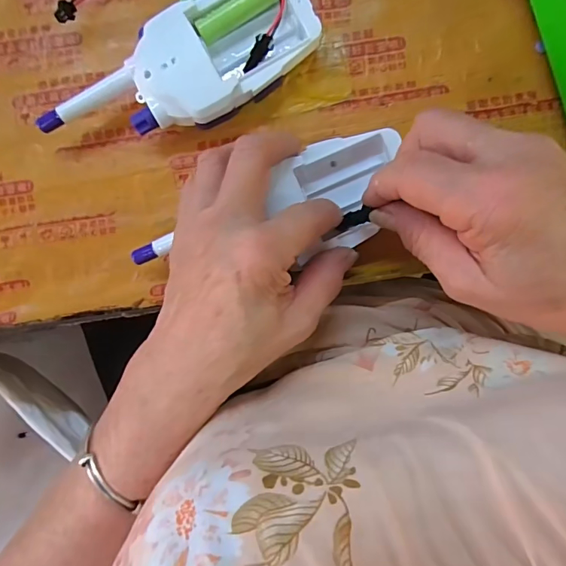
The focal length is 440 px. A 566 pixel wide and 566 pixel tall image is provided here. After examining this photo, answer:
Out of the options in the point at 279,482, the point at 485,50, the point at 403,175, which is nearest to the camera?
the point at 279,482

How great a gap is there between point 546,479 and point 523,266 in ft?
0.252

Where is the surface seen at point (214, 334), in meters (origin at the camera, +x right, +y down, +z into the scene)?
(-0.032, 0.024, 0.203)

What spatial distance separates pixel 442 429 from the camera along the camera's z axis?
0.601 feet

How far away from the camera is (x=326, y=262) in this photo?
23.9cm

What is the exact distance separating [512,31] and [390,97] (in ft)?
0.275

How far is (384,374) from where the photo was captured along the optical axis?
23.9 cm

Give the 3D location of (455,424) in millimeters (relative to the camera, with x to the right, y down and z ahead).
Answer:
(72, 59, 184)

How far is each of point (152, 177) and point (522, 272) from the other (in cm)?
21.8

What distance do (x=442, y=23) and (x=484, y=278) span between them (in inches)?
7.08

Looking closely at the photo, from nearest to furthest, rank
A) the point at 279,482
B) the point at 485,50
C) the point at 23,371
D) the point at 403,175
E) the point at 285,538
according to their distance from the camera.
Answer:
the point at 285,538
the point at 279,482
the point at 403,175
the point at 485,50
the point at 23,371

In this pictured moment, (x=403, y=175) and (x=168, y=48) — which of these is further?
(x=168, y=48)

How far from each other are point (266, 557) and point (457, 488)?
7.1cm

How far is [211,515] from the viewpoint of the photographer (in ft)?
0.541

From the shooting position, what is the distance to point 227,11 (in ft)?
0.817

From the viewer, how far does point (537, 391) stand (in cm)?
19.3

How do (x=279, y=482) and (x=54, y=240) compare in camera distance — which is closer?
(x=279, y=482)

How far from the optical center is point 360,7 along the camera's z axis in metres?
0.273

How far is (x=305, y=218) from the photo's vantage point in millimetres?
215

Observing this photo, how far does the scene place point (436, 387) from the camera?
0.223m

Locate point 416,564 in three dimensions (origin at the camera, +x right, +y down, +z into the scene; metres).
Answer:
(0.043, 0.090, 0.140)

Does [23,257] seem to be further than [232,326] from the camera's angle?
Yes
